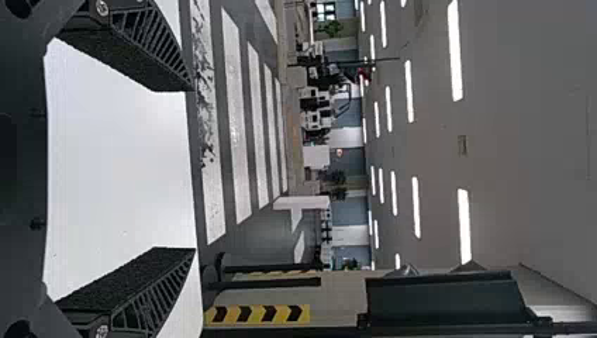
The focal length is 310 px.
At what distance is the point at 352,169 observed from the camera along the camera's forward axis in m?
10.75

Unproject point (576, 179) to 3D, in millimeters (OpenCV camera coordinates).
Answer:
(1879, 82, 2084)

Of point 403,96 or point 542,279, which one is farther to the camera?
point 403,96

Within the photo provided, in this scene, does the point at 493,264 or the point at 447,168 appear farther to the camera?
the point at 447,168

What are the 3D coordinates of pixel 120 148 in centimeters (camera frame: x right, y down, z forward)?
(-26.4, -2.8, 43.8)

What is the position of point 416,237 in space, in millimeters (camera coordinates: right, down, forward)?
(2420, 1496, 6549)

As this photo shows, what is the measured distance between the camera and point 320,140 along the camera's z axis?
10016 mm

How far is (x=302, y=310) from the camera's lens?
223.5 cm

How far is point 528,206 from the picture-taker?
2.61 meters

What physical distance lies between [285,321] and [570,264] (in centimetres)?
209.7

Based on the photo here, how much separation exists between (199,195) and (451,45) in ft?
11.80

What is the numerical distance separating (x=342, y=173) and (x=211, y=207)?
8.53m

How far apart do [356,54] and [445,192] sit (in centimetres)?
708.7

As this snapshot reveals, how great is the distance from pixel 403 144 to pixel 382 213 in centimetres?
295.3

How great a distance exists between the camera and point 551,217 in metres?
2.35

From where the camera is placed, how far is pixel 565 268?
224.5 centimetres

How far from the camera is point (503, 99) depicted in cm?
290.2

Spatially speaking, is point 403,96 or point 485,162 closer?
point 485,162

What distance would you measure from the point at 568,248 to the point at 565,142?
0.77 meters

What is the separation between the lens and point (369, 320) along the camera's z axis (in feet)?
4.82

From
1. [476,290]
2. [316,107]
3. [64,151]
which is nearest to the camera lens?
[64,151]

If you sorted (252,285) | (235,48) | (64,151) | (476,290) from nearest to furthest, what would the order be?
(64,151) → (476,290) → (252,285) → (235,48)

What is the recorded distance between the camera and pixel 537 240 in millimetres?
2527
